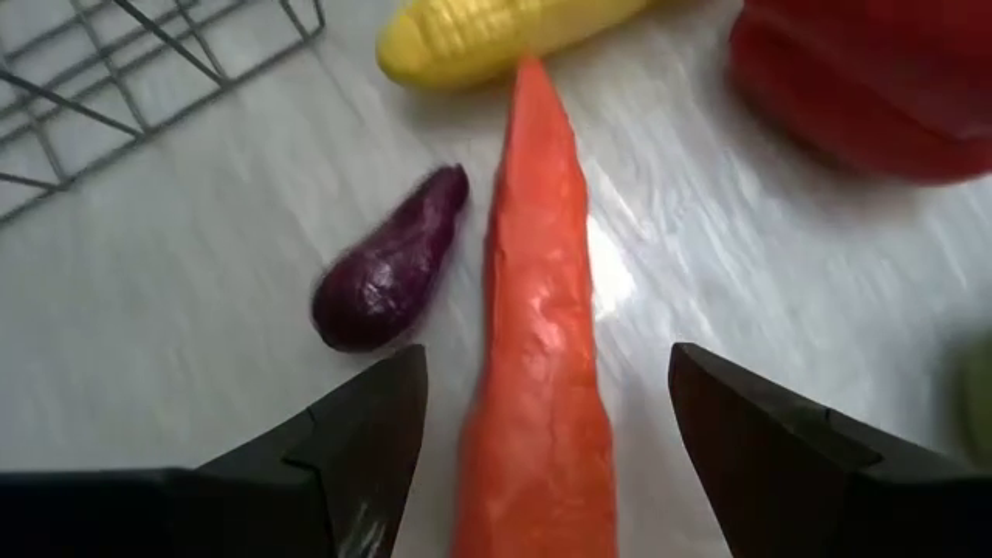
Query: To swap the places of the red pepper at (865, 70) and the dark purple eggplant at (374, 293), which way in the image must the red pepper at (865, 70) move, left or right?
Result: left
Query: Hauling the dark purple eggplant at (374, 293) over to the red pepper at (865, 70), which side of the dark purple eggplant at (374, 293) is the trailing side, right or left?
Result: left
